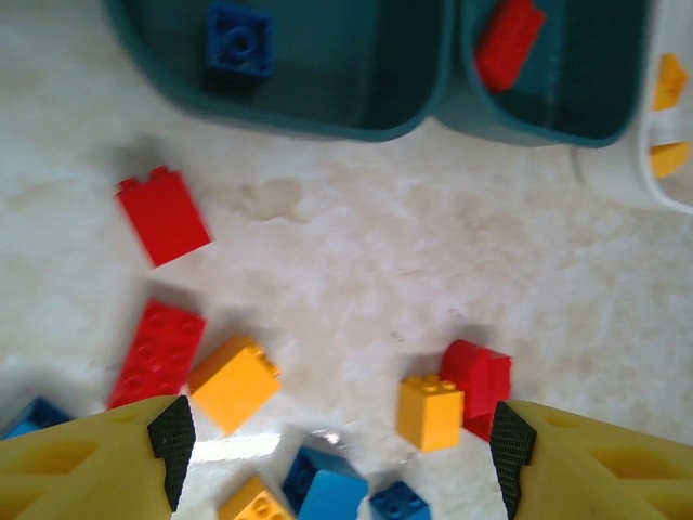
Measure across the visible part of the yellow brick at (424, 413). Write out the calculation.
Actual span ≈ 4.4 cm
Endpoints: (397, 413), (461, 413)
Span in the image = 461 - 397 = 64 px
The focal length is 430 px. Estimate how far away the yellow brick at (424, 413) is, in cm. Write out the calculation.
Depth = focal length · actual span / span in the image = 430 · 4.4 / 64 = 29.6 cm
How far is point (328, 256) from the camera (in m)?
0.275
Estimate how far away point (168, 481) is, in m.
0.082
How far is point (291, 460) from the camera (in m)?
0.273
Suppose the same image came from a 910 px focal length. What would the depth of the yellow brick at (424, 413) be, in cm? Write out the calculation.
Depth = focal length · actual span / span in the image = 910 · 4.4 / 64 = 62.6 cm
